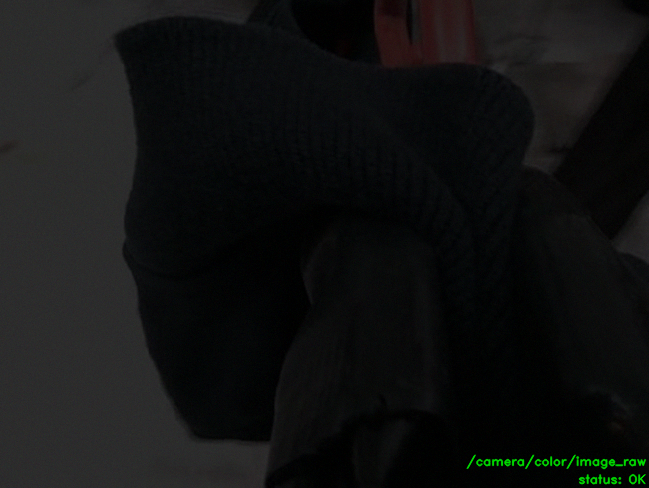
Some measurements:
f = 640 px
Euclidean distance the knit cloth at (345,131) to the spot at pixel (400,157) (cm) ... 0.7
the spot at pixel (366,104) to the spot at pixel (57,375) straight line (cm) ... 92.2
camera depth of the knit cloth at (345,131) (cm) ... 7.0
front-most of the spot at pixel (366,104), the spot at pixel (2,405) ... spot at pixel (366,104)
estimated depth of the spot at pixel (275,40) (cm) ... 8.0
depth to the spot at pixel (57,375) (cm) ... 89.6
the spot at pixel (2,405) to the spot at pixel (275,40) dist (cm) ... 92.0
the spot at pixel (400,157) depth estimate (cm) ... 6.7
